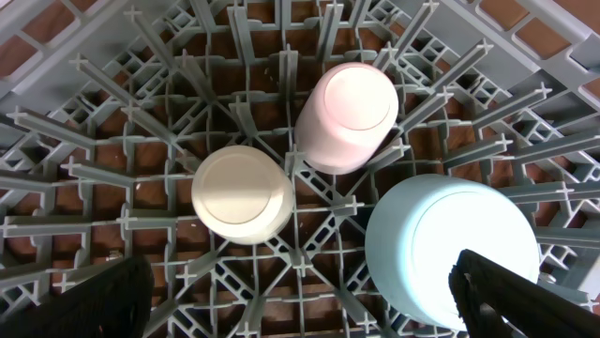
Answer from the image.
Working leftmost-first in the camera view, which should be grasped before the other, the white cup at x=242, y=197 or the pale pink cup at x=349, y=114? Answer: The white cup
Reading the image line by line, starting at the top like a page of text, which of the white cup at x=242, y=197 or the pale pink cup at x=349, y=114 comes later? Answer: The white cup
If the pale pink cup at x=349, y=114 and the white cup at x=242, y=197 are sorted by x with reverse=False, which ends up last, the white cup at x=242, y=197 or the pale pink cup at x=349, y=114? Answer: The pale pink cup
